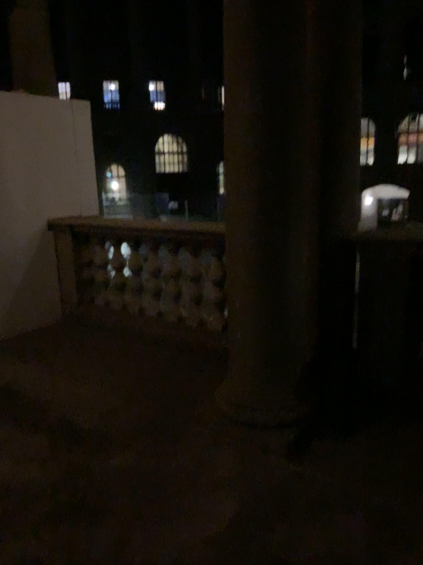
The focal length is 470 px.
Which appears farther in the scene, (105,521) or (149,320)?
(149,320)

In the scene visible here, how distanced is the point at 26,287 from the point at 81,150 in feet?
4.64

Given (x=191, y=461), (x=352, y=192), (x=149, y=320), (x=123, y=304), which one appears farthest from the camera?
(x=123, y=304)

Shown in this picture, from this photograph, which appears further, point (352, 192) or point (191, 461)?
point (352, 192)

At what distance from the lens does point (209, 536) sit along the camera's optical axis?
1801mm

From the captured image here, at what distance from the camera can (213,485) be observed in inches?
83.3

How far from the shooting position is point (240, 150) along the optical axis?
2.21 m

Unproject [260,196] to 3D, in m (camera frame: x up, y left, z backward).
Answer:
(0.38, -0.23, -2.23)

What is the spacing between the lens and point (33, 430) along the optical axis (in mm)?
2631

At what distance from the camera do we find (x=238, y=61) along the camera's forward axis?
7.05 feet

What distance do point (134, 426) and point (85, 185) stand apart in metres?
2.78

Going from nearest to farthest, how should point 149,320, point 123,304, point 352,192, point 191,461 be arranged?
point 191,461 → point 352,192 → point 149,320 → point 123,304

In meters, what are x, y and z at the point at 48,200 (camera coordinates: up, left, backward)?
(0.70, 1.51, -4.40)

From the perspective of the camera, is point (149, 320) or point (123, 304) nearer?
point (149, 320)

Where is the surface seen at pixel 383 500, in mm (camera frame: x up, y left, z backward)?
(-942, -726, -1986)

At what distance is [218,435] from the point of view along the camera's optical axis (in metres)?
2.47

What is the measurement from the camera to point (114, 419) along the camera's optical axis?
107 inches

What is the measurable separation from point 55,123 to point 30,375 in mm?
2321

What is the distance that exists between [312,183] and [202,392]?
147 centimetres

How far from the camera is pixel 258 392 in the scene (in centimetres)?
244

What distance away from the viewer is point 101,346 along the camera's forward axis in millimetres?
3889

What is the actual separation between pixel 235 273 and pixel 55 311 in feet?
9.10

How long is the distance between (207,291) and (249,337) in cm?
121
